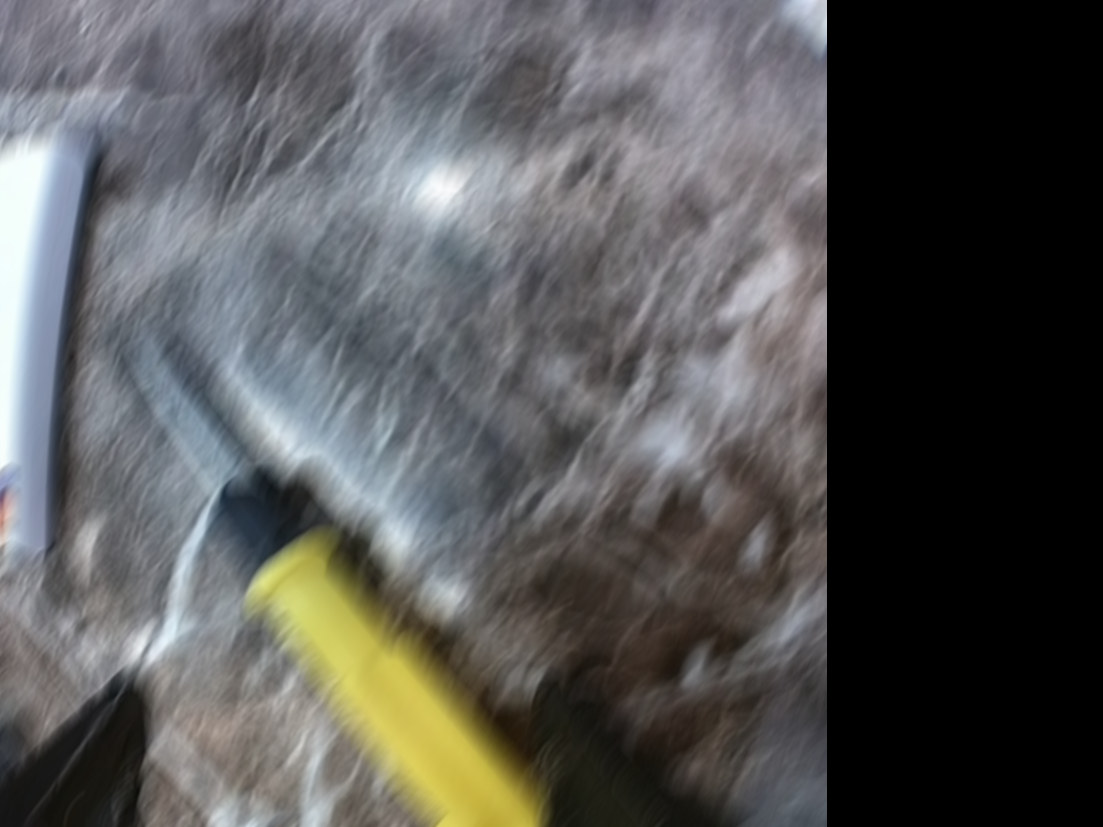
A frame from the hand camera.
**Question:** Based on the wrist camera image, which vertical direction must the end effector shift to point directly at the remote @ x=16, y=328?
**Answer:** up

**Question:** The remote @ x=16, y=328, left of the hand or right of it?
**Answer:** left

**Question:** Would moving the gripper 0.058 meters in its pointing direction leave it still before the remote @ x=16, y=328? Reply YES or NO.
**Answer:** YES

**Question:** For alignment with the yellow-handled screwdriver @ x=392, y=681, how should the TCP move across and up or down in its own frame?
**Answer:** right 0.009 meters / up 0.005 meters

